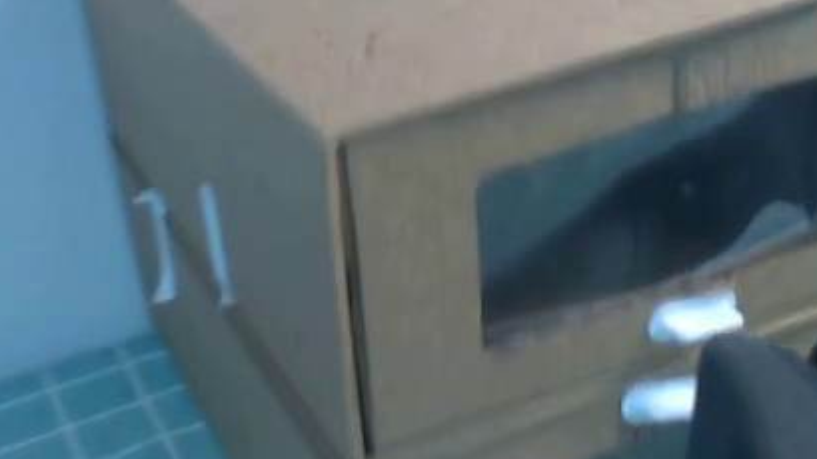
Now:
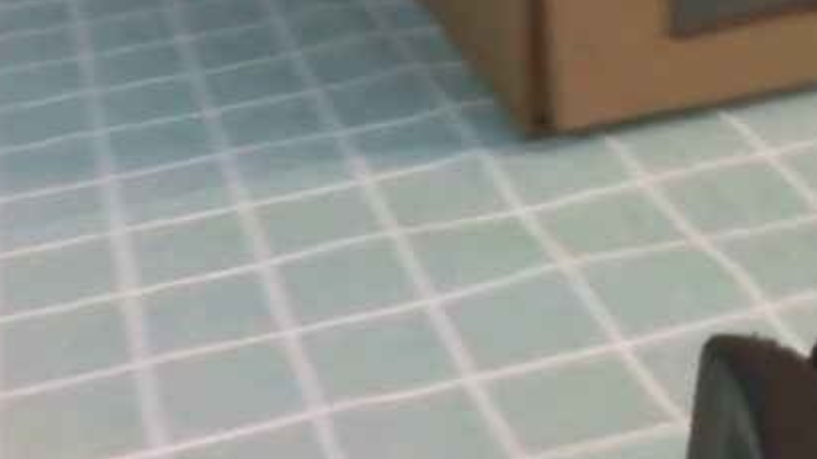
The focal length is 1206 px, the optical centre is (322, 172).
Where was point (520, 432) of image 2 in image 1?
out of view
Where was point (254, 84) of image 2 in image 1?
out of view
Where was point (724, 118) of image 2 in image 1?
out of view
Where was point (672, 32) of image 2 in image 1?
out of view
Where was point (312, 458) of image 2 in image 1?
out of view
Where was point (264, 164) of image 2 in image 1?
out of view
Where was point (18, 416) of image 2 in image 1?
out of view
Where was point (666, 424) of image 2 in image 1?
out of view
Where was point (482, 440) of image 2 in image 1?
out of view
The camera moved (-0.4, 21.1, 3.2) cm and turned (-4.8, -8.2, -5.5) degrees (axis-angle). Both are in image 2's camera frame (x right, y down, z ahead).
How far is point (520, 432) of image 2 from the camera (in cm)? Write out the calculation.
Match in image 1: out of view, so can't triangulate
Depth by eye ≈ 34.7 cm
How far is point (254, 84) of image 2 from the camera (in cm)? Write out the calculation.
Match in image 1: out of view, so can't triangulate
Depth by eye ≈ 54.0 cm
